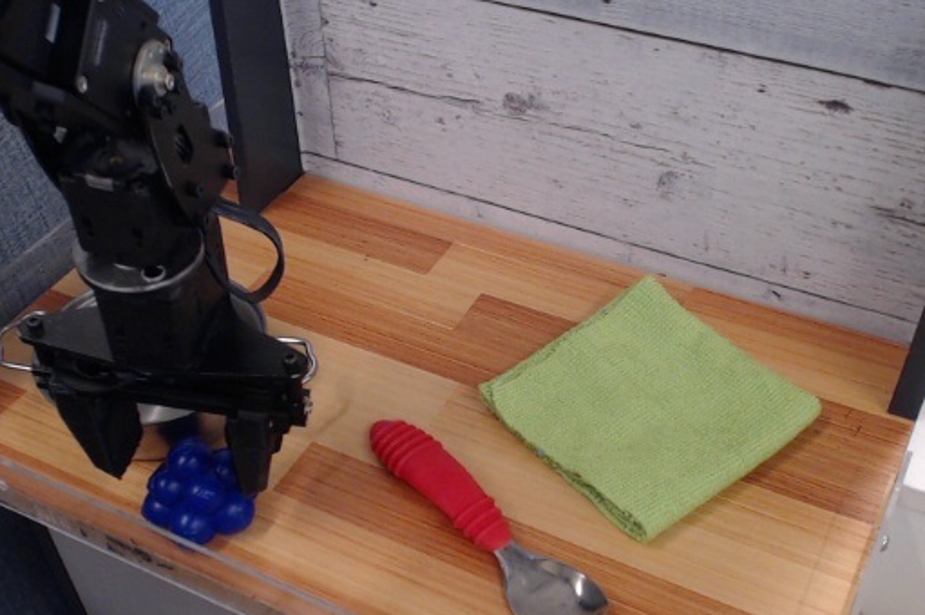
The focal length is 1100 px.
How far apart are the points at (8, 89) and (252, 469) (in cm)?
18.0
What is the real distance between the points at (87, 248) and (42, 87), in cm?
8.8
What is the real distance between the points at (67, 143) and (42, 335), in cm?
8.0
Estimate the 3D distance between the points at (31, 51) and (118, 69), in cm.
3.0
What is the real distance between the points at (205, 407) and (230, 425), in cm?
1.6
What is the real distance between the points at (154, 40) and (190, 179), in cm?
4.4
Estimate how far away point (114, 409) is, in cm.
41.4
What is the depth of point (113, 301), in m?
0.35
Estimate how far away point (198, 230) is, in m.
0.34
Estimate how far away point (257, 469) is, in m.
0.40
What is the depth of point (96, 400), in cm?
39.4
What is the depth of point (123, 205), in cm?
32.0
